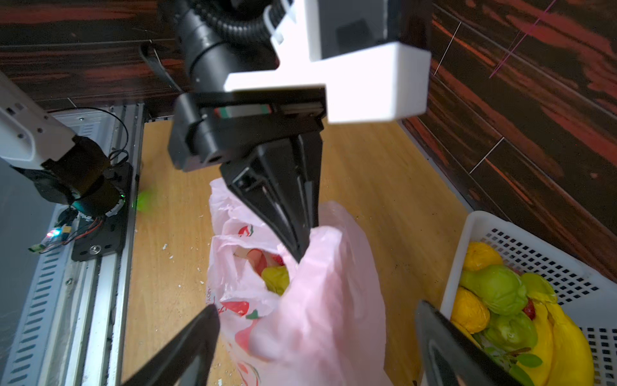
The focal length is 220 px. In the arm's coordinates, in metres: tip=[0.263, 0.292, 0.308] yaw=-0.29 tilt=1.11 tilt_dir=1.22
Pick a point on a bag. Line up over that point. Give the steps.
Bag: pixel (307, 336)
Going straight down, the gripper lands at: (312, 314)
Error right in the image ≈ -0.002 m
Error up in the image ≈ -0.008 m
Image right, in the arm's axes = (cos(yaw), sin(yaw)) = (cos(-0.29), sin(-0.29)) = (0.958, -0.286)
Image up, in the arm's axes = (-sin(yaw), cos(yaw)) = (0.286, 0.958)
Move = error right × image right + error up × image up = -0.002 × (0.958, -0.286) + (-0.008) × (0.286, 0.958) = (-0.004, -0.007) m
New position = tip + move = (0.263, 0.292) + (-0.004, -0.007) = (0.259, 0.285) m
Length of the move = √((-0.004)² + (-0.007)²) = 0.008 m
Lined up to begin with (within 0.02 m)? 0.008 < 0.02, so yes
